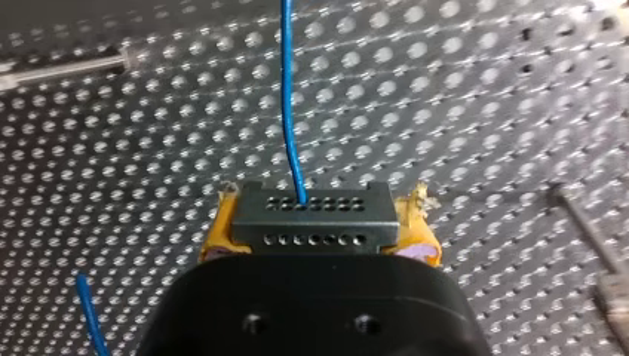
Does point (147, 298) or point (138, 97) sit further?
point (147, 298)

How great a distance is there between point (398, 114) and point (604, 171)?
0.419ft

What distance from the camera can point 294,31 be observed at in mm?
277

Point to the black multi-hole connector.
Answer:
(312, 211)

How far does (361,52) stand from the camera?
0.273 m

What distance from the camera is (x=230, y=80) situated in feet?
0.977

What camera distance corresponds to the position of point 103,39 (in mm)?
309

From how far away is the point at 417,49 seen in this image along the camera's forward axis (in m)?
0.264

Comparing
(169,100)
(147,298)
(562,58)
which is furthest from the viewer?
(147,298)

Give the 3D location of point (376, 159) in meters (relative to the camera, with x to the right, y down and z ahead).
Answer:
(0.040, -0.020, 0.296)

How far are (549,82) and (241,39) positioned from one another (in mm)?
188

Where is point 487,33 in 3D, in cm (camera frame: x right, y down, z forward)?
(9.7, -8.9, 25.4)

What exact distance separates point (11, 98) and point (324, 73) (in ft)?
0.815

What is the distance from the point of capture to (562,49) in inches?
9.85

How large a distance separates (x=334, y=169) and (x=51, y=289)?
0.300m

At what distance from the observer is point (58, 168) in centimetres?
35.9

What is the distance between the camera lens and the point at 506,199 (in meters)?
0.289

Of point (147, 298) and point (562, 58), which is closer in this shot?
point (562, 58)
